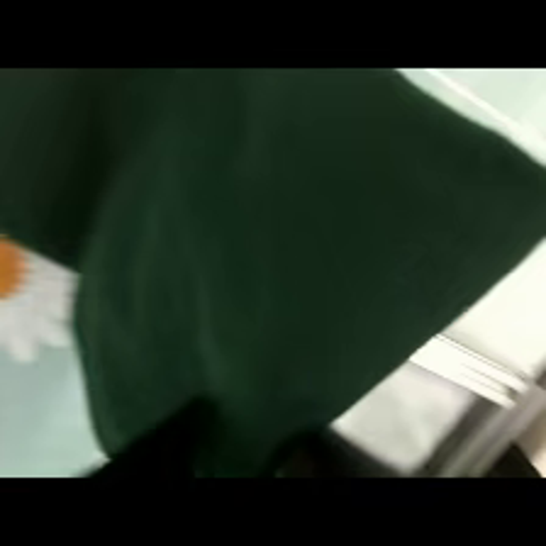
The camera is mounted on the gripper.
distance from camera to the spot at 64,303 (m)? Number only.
0.359
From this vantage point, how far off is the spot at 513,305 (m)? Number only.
0.419
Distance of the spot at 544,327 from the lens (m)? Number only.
0.424
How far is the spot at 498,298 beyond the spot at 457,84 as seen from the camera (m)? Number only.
0.080
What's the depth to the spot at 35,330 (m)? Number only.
0.365
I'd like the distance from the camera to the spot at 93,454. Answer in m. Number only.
0.395
